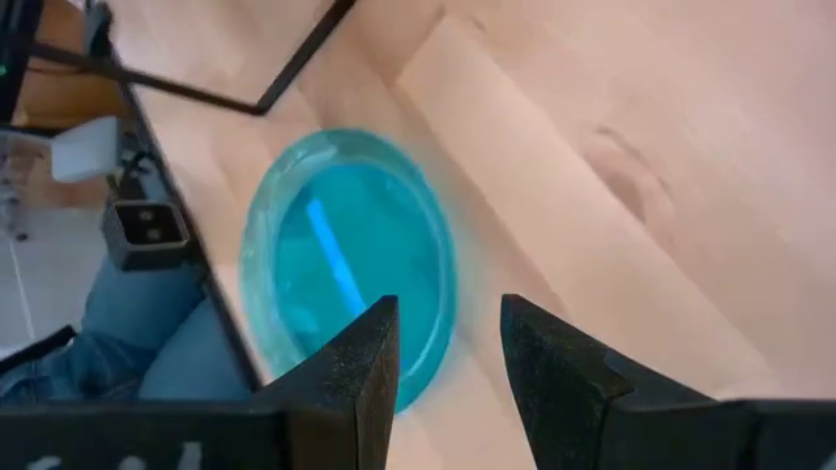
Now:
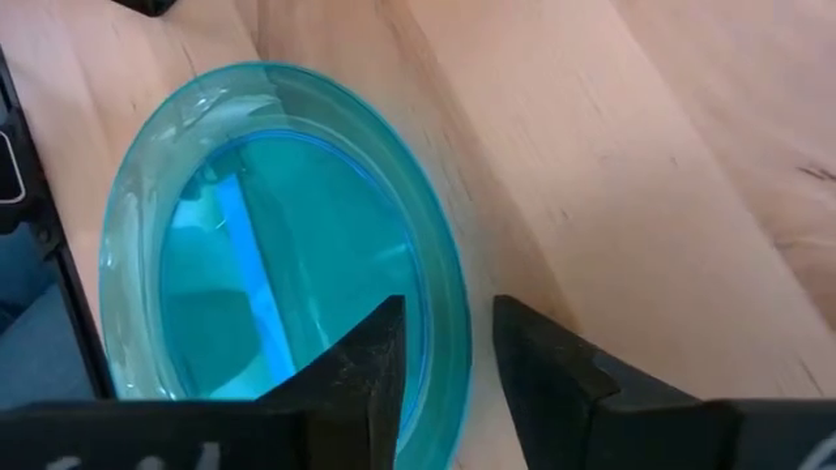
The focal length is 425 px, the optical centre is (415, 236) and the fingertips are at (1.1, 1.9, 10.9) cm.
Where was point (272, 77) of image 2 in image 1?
[331, 139]
